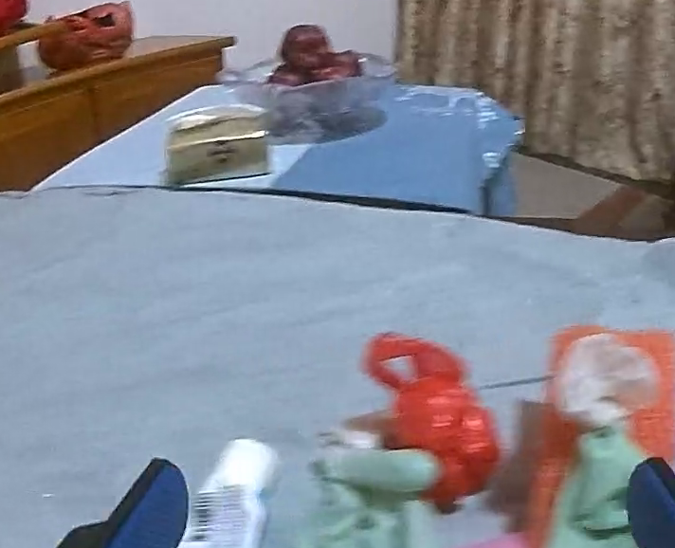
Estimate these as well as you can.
Operator: From this vantage point, how far off is the surface at (399, 354)? Give it in centimeters.
Robot: 24.6 centimeters
Operator: How far away from the viewer does the surface at (289, 220) sit? Give it in centimeters.
Robot: 53.7 centimeters
Operator: Does the surface at (110, 425) or the surface at (263, 45) sit farther from the camera?
Robot: the surface at (263, 45)
Operator: From where this photo was taken, how far away is the surface at (483, 470)? Give it in centimeters.
Robot: 24.7 centimeters
Operator: How far are the surface at (186, 439) and the surface at (483, 470) from each other? Give it in centimeters.
Robot: 16.0 centimeters
Operator: In terms of distance from the camera, does the surface at (146, 370) exceed the surface at (186, 439)? (yes/no)
Robot: yes
